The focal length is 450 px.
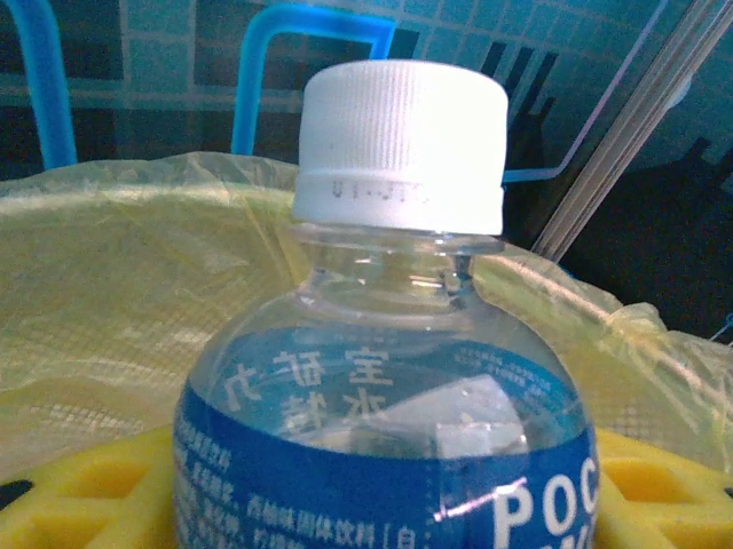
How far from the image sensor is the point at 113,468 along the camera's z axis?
2.73 inches

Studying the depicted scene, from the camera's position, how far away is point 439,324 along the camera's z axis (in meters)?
0.074

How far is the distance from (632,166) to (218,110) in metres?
0.588

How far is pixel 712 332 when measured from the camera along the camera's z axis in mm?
595

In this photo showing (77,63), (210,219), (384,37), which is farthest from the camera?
(384,37)

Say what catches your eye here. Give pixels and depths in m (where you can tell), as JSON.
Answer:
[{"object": "clear plastic bottle", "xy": [389, 402]}, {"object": "bag", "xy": [126, 286], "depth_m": 0.134}]

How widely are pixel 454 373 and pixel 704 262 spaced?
68.5 centimetres

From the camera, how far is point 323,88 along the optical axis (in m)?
0.080

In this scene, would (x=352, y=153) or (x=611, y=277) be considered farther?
(x=611, y=277)

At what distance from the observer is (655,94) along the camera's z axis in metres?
0.578

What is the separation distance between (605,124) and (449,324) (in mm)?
652

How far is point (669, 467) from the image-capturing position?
0.069 metres

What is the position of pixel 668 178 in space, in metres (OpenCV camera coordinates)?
(0.413, -0.130, 0.604)

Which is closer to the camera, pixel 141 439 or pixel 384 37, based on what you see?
pixel 141 439

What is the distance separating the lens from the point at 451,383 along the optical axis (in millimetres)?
64

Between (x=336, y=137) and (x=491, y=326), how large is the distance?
0.138 ft

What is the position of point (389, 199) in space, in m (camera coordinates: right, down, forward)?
(0.004, -0.012, 0.073)

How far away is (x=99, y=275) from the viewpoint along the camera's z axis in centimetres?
12.7
